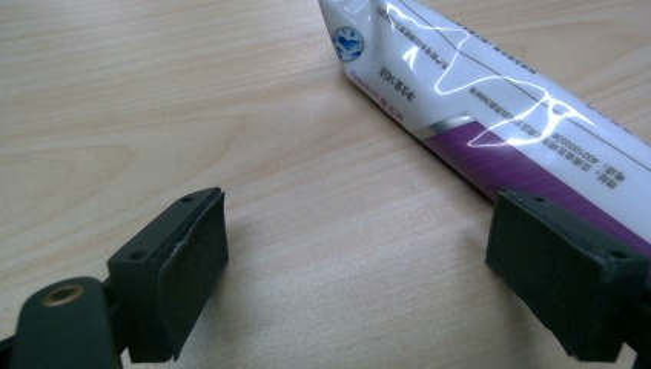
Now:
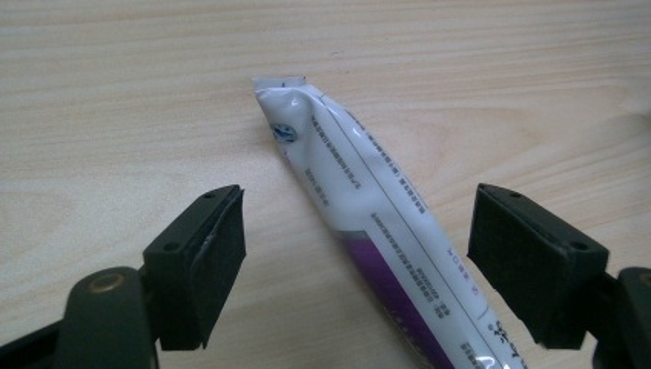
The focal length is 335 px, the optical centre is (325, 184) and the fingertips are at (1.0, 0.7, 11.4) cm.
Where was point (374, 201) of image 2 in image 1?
[469, 75]
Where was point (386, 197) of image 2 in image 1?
[482, 66]
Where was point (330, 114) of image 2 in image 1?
[399, 1]
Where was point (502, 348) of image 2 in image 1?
out of view
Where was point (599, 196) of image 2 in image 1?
out of view
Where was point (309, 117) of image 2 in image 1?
[375, 9]
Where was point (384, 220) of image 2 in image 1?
[488, 92]
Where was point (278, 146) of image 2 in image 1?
[345, 70]
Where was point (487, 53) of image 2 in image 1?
out of view
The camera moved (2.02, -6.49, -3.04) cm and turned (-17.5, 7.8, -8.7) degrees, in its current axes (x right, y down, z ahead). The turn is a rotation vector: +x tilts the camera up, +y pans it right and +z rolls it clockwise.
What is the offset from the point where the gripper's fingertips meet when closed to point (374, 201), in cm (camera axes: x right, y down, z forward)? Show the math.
Match in image 1: (469, 75)
Lens distortion: small
Without the rotation = (469, 75) rotated by (17.5, -7.8, 8.7) degrees = (459, -21)
Shift in y = -21 - 201 = -222 px
Pixels from centre = -21 - 184 = -205 px
Depth = (focal length * move down - pixels from centre * move ahead) / shift = (335 * (-6.49) - (-205) * (-3.04)) / (-222) = (-2174.15 - 623.2) / (-222) = -2797.35 / (-222) = 12.6 cm
Right of the camera = (x - centre x) * depth / focal length = (374 - 325) * 12.6 / 335 = 1.8 cm
Down from the camera = (y - centre y) * depth / focal length = (201 - 184) * 12.6 / 335 = 0.6 cm
Offset = (right, down, depth) - fingertips = (1.8, 0.6, 12.6) - (1.0, 0.7, 11.4) = (0.8, -0.1, 1.2) cm
If I closed now, would that point be between the fingertips? maybe
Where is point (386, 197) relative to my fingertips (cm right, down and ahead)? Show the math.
Match in image 1: (482, 66)
Lens distortion: small
Without the rotation = (482, 66) rotated by (17.5, -7.8, 8.7) degrees = (474, -28)
Shift in y = -28 - 197 = -225 px
Pixels from centre = -28 - 184 = -212 px
Depth = (focal length * move down - pixels from centre * move ahead) / shift = (335 * (-6.49) - (-212) * (-3.04)) / (-225) = (-2174.15 - 644.48) / (-225) = -2818.63 / (-225) = 12.5 cm
Right of the camera = (x - centre x) * depth / focal length = (386 - 325) * 12.5 / 335 = 2.3 cm
Down from the camera = (y - centre y) * depth / focal length = (197 - 184) * 12.5 / 335 = 0.5 cm
Offset = (right, down, depth) - fingertips = (2.3, 0.5, 12.5) - (1.0, 0.7, 11.4) = (1.3, -0.2, 1.1) cm
If I closed now, would that point be between the fingertips? maybe
